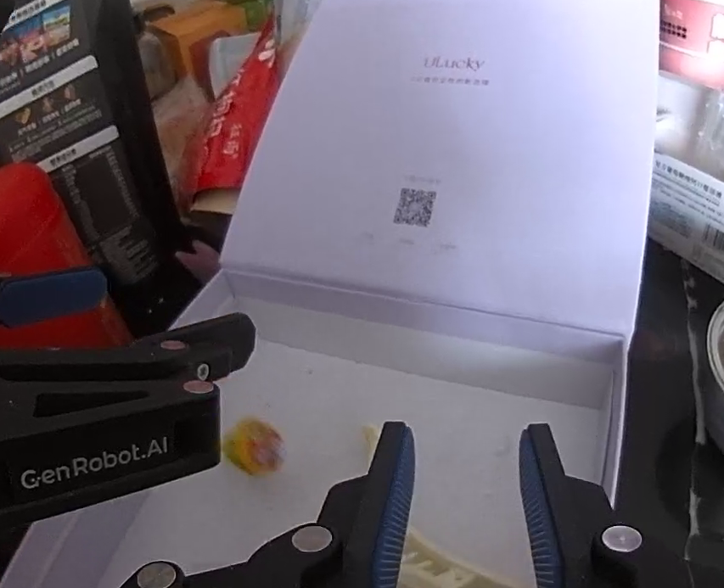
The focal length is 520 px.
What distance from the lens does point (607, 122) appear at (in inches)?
9.01

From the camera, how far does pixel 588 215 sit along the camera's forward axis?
22.2cm

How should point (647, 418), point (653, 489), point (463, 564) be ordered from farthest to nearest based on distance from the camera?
point (647, 418)
point (653, 489)
point (463, 564)

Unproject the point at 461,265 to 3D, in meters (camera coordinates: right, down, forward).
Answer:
(0.046, -0.014, 0.241)

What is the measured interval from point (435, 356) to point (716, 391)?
141mm

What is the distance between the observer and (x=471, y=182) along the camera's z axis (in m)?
0.25

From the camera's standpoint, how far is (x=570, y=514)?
7.8 cm

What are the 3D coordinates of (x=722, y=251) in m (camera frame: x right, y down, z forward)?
(0.231, -0.029, 0.279)

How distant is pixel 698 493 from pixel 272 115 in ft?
1.04

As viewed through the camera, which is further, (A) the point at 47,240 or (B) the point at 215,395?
(A) the point at 47,240

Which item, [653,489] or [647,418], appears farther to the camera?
[647,418]

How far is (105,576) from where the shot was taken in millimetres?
220

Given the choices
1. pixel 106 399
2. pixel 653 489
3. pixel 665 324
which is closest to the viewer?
pixel 106 399

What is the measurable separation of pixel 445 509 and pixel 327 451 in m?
0.07

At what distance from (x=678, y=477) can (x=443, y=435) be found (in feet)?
0.39

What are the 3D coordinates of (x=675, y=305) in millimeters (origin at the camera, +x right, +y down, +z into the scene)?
(197, 7, 288)

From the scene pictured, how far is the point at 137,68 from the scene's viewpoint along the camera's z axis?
0.29m

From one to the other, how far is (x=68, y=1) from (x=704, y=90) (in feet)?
1.37

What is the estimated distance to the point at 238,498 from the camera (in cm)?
24.5

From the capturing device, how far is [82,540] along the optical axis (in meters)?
0.21

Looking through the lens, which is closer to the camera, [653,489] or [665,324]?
[653,489]

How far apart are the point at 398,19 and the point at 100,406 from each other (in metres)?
0.28

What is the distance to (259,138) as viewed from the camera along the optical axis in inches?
12.18
